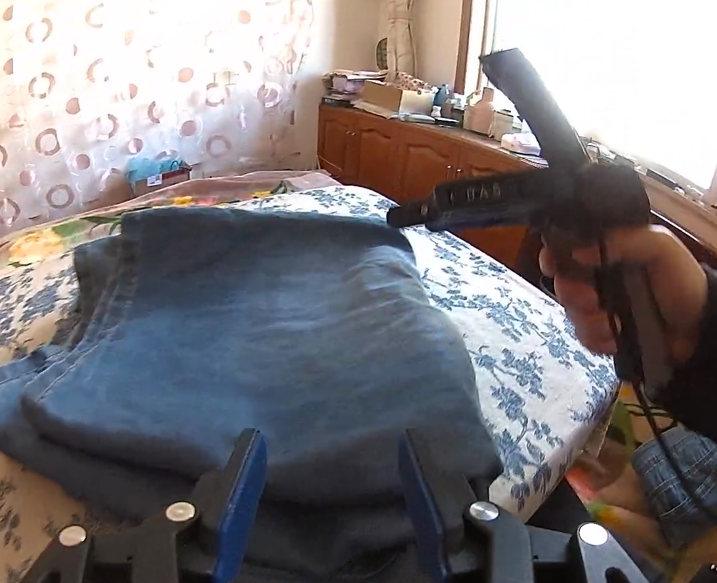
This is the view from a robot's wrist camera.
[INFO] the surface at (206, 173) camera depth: 1.967 meters
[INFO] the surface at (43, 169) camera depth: 1.363 meters
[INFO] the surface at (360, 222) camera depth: 0.309 meters
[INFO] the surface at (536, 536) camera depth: 0.065 meters
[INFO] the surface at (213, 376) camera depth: 0.201 meters
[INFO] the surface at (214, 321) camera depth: 0.239 meters
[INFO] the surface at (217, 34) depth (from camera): 1.582 meters
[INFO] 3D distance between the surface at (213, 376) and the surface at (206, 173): 2.063 meters
